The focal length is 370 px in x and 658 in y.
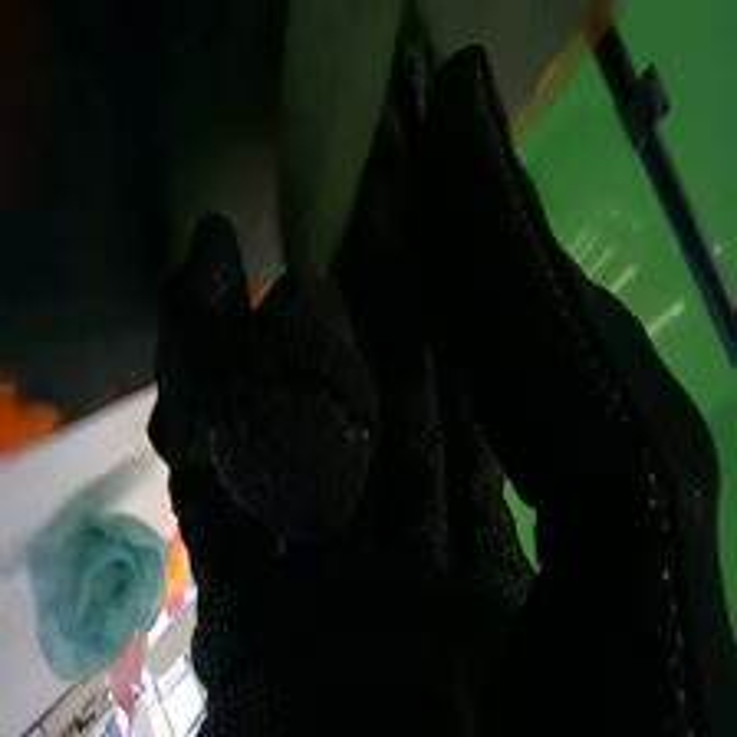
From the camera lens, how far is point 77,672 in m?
0.123

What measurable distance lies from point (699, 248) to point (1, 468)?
1.612 feet

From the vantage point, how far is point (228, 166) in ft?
0.270

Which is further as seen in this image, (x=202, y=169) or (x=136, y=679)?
(x=136, y=679)

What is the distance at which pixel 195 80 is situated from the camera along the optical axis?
65mm

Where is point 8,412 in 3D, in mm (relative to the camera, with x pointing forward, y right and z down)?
(78, -76, 6)

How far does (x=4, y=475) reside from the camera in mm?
88

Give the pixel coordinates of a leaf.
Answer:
(330, 123)

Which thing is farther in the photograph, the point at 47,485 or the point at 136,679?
the point at 136,679

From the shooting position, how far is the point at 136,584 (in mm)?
131

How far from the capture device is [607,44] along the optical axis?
0.367 metres

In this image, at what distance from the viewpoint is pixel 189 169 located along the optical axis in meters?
0.075

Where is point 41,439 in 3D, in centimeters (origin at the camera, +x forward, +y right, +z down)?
(9.0, -8.1, 1.0)

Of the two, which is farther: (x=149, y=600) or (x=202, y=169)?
(x=149, y=600)

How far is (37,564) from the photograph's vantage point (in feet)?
0.400

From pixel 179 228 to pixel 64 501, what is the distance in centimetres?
7.6

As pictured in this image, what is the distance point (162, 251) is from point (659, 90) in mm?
443

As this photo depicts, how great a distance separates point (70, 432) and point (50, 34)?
0.071m
